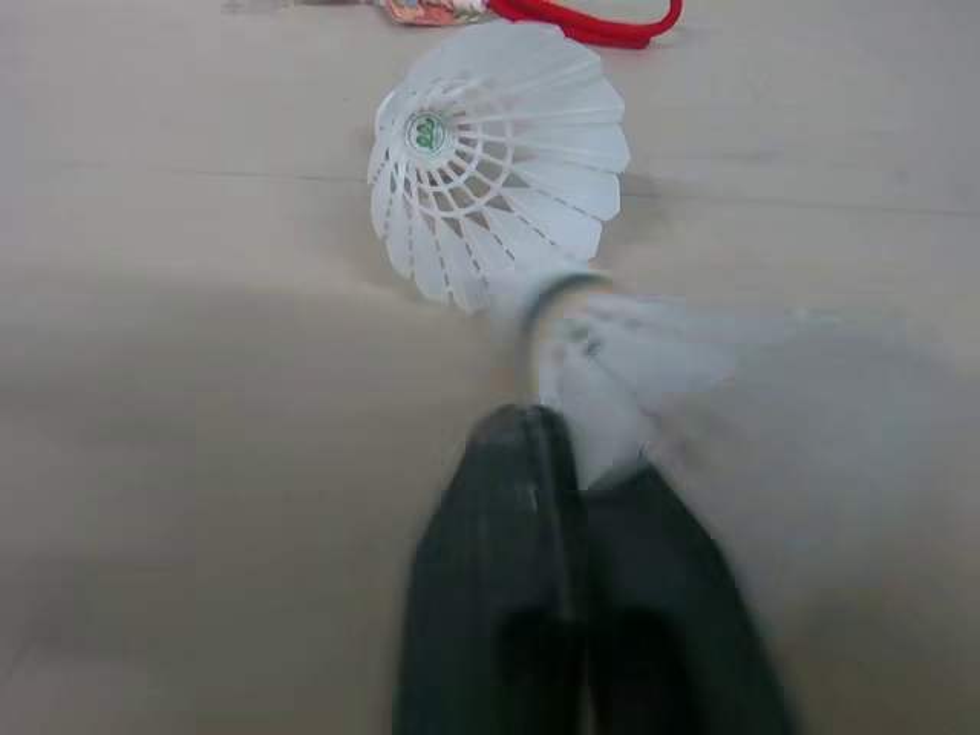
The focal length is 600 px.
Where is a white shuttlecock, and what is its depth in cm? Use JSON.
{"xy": [501, 152], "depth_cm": 15.4}
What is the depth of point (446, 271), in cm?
14.2
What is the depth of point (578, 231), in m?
0.148
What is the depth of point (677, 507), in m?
0.066
